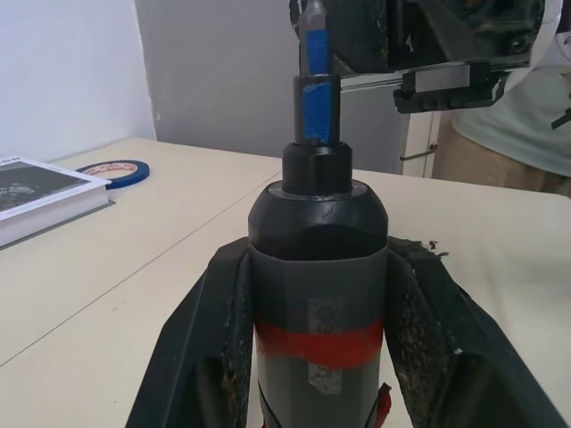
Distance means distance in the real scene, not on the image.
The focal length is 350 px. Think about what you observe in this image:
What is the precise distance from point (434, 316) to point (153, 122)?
2.732 ft

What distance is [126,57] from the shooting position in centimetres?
69.9

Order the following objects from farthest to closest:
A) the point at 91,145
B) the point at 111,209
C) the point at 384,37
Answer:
the point at 91,145 > the point at 111,209 > the point at 384,37

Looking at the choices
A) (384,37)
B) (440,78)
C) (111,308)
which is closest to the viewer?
(384,37)

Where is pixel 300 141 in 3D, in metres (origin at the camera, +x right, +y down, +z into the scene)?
(0.003, -0.017, 0.078)

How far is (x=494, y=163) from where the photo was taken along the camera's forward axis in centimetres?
81.8

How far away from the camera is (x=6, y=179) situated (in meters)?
0.439

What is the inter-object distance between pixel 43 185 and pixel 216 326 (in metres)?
0.461

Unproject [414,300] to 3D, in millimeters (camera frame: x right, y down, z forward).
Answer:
(25, 17, 69)

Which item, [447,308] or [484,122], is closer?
[447,308]

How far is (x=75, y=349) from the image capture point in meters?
0.233

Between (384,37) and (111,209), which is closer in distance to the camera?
(384,37)

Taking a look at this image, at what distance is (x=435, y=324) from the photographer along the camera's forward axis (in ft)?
0.203

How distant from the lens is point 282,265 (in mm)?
75

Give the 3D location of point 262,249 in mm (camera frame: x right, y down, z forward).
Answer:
(-5, 7, 79)

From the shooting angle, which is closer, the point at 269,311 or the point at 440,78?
the point at 269,311

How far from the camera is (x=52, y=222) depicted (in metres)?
0.386

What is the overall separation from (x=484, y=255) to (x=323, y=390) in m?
0.309

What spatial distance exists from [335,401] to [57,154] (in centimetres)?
69.1

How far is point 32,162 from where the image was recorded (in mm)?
504

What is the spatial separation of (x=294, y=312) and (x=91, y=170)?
55.8cm

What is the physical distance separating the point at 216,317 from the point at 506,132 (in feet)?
2.947

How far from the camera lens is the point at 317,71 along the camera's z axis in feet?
0.248
